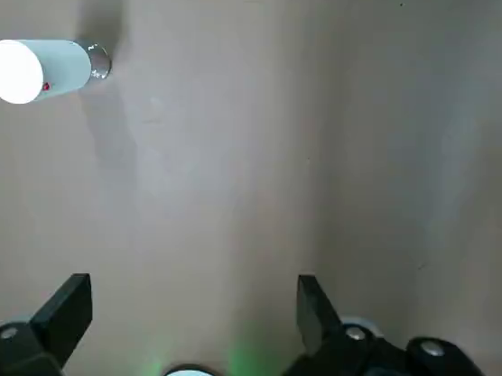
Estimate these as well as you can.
Operator: how far in front of the tool tip is the white cap at (12, 67), along the approach
Robot: about 18.6 centimeters
Operator: What's the planar correction from the current tool axis to the white cap at (12, 67)?
Robot: left 18.7 centimeters, then up 12.2 centimeters
